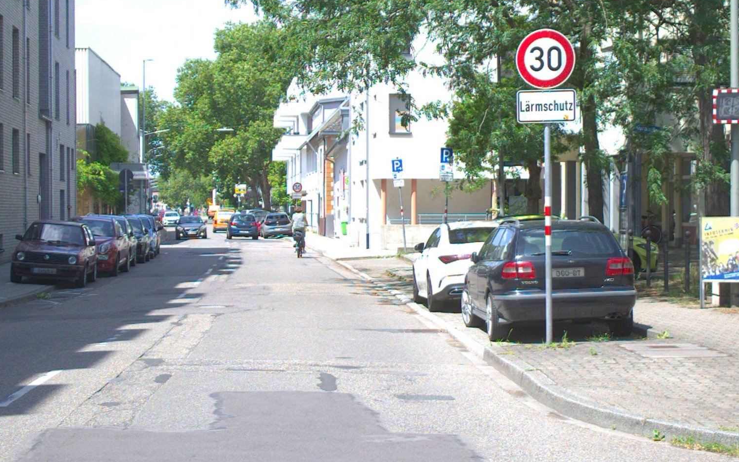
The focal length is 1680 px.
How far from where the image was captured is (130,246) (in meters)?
42.0

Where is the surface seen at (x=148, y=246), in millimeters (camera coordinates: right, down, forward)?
(-5955, 406, 45276)

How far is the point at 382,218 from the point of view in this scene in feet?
214

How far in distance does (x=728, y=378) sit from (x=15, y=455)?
21.8 ft

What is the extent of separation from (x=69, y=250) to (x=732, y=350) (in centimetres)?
2201

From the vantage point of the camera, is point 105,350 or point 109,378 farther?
point 105,350

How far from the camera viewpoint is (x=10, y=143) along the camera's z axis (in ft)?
143

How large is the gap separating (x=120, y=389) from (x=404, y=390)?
8.04ft

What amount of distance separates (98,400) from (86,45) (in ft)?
169

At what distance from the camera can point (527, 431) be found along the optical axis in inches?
471

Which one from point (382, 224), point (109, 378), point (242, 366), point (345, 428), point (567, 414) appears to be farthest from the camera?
point (382, 224)

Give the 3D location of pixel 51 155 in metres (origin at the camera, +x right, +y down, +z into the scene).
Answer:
(-9.90, -2.32, 52.20)

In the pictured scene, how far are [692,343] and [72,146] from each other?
43.6m

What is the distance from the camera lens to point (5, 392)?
14.5 meters

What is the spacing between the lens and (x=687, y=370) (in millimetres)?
15100

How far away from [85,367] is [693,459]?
7.72m

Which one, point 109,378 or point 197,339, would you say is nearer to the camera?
point 109,378

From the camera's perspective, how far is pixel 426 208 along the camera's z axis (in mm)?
65051

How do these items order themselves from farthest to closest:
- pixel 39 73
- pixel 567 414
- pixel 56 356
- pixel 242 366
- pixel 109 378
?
pixel 39 73 → pixel 56 356 → pixel 242 366 → pixel 109 378 → pixel 567 414

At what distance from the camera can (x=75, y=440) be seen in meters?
11.3

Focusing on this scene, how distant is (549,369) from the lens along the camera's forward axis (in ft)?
50.6

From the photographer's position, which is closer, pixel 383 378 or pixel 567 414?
pixel 567 414

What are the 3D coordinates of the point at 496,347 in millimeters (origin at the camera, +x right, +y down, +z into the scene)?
(1466, 1329, 19367)
